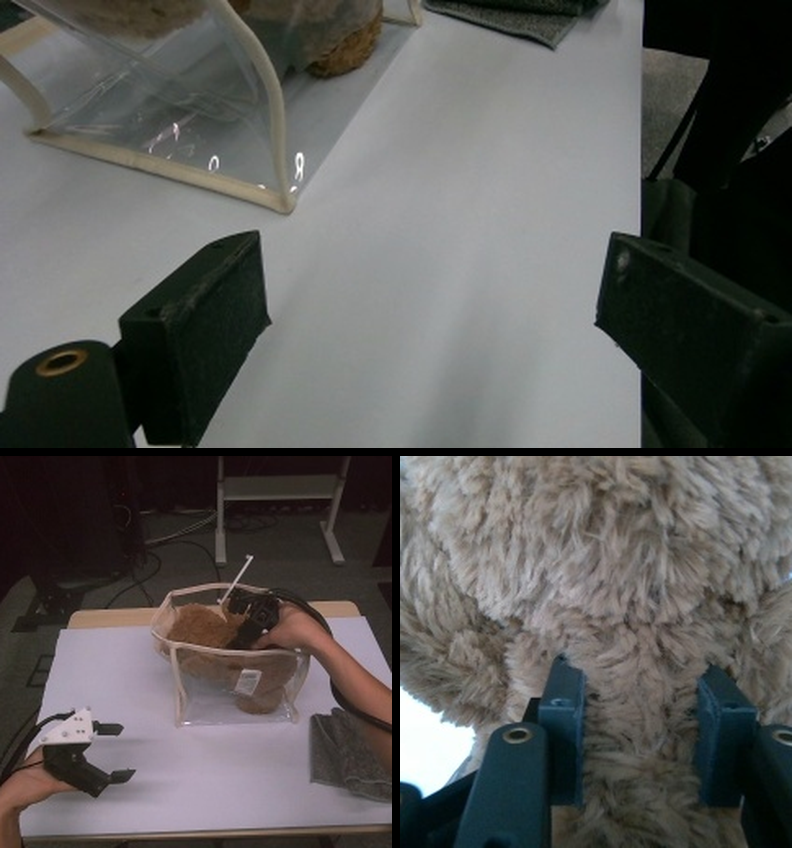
Q1. Guess how far the bag at (x=169, y=120) is from the lens. I need it in cm. Number only.
A1. 29.6

Q2. Find the depth of the spot at pixel (x=756, y=357). I need it in cm. Number only.
A2. 6.0

Q3. Could you estimate how far the spot at pixel (x=274, y=418) is from the camera in cm? Number only.
A3. 17.9

